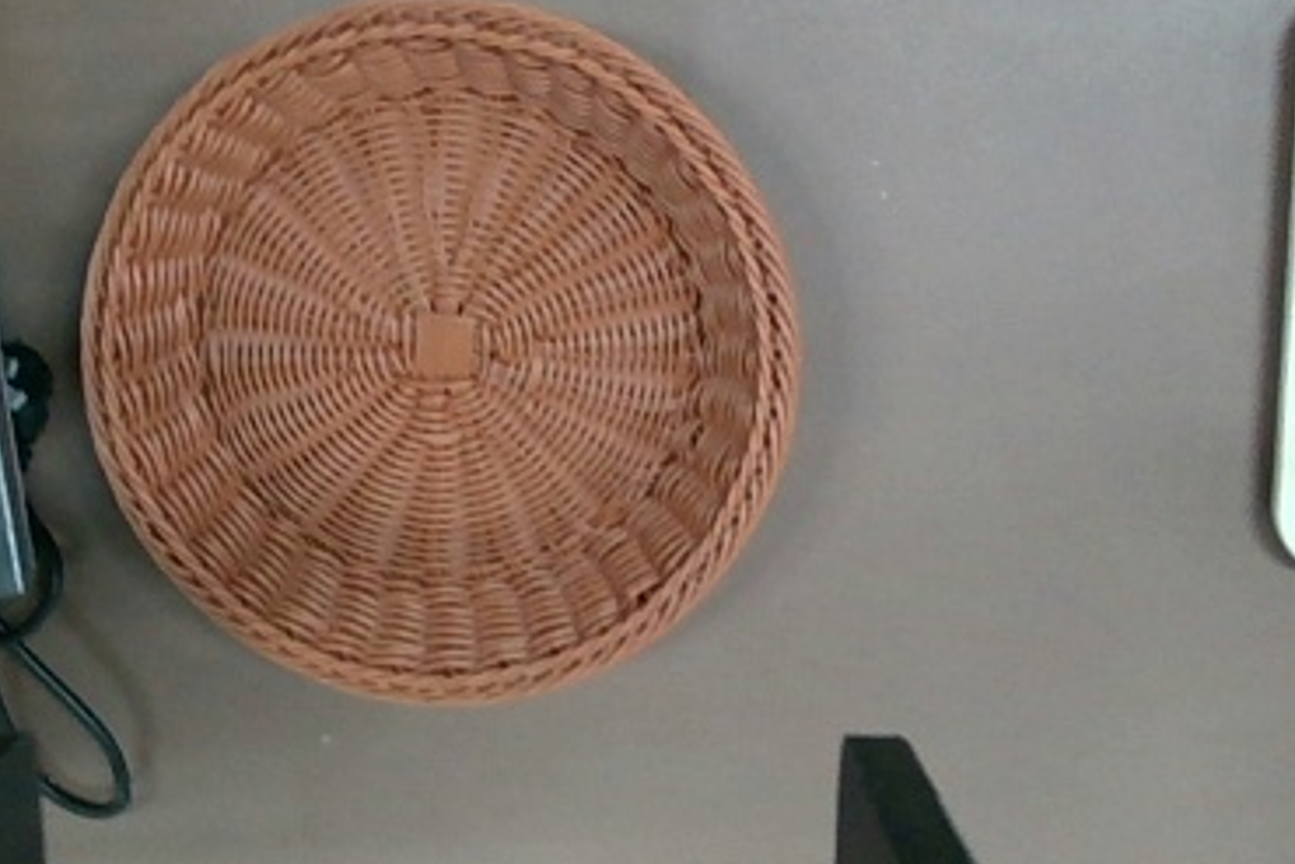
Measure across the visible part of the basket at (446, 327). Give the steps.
Real span ≈ 28.8 cm
Opposite edges: (85, 349), (796, 349)
Apparent span = 796 - 85 = 711 px
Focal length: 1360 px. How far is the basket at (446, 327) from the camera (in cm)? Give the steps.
Distance = focal length * real span / apparent span = 1360 * 28.8 / 711 = 55.1 cm
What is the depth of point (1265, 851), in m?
0.636
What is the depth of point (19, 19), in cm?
58.6
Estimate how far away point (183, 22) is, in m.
0.585
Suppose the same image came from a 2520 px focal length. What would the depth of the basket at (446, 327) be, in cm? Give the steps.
Distance = focal length * real span / apparent span = 2520 * 28.8 / 711 = 102.1 cm
